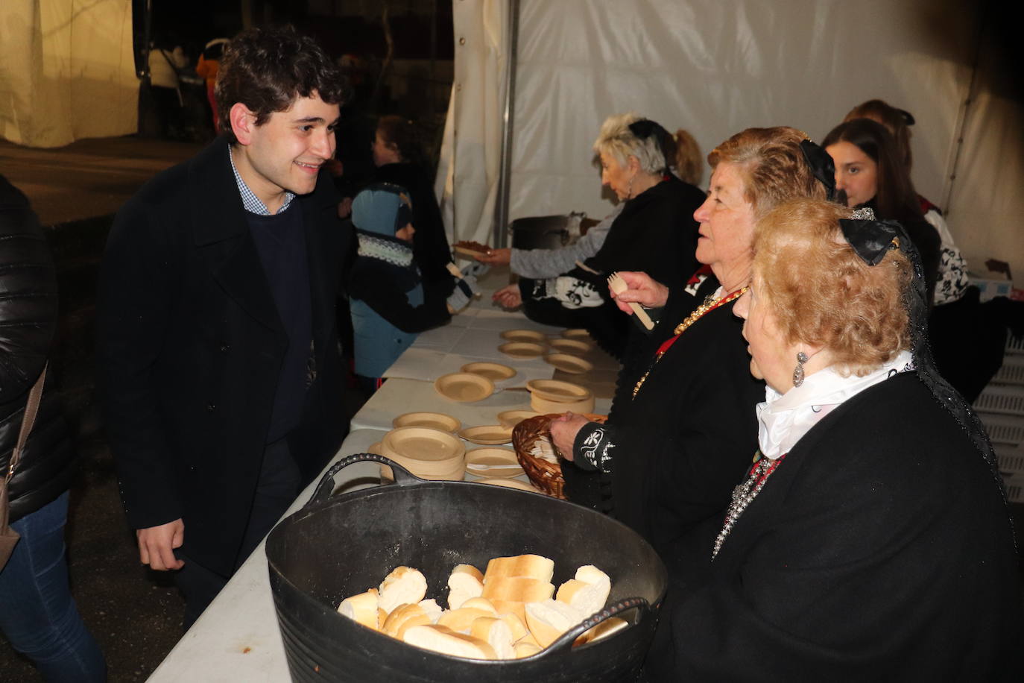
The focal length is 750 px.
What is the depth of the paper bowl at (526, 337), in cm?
323.4
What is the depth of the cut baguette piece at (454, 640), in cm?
87.9
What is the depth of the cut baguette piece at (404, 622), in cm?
95.6
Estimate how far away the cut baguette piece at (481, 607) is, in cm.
101.9
